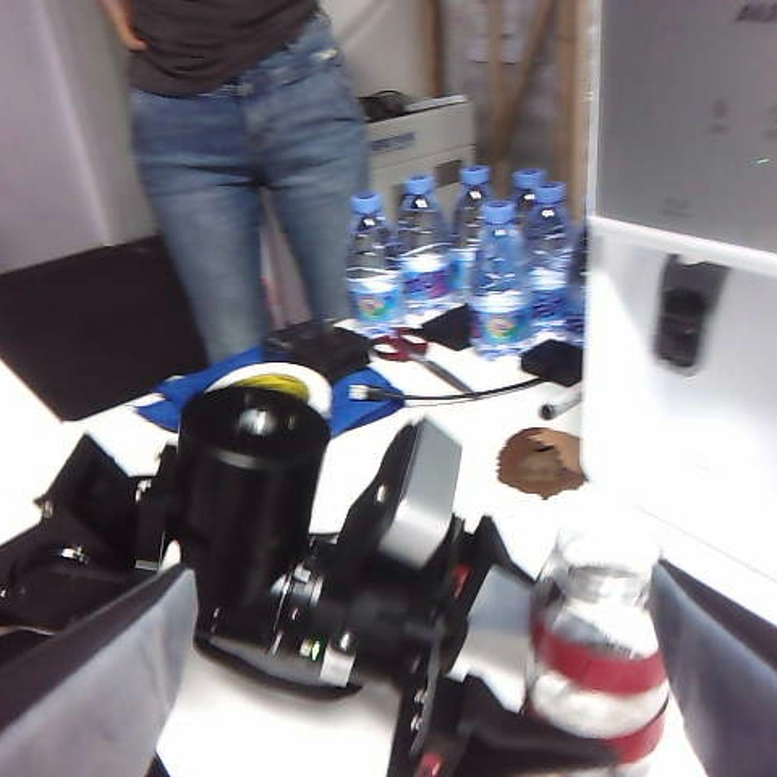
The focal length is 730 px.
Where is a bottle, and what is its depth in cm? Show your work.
Location: (501, 292)
Opposite edges: (500, 201), (500, 355)
Span in the image = 355 − 201 = 154 px
Actual span ≈ 16.0 cm
Distance = focal length × actual span / span in the image = 730 × 16.0 / 154 = 75.8 cm
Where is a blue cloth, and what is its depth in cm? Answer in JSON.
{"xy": [350, 413], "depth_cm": 69.8}
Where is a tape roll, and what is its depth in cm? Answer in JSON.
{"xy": [274, 373], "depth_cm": 71.9}
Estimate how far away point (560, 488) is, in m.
0.597
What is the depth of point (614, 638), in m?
0.305
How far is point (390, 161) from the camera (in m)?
2.115
